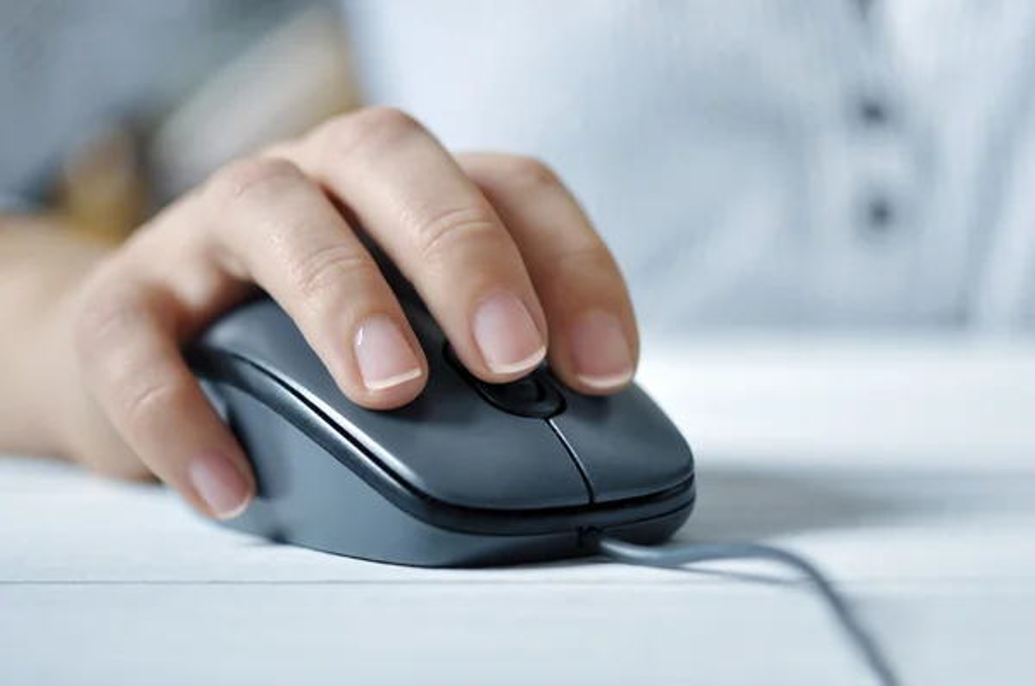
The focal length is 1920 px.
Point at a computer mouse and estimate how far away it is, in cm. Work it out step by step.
Pixel: (435, 454)
Edge pixels: (214, 405), (694, 498)
Size in the image = sqrt((694 - 214)**2 + (498 - 405)**2) = 489 px
Physical size ~ 9.3 cm
Depth = focal length * physical size / size in the image = 1920 * 9.3 / 489 = 36.5 cm
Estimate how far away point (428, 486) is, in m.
0.351
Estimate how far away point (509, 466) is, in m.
0.355
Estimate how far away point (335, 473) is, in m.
0.368
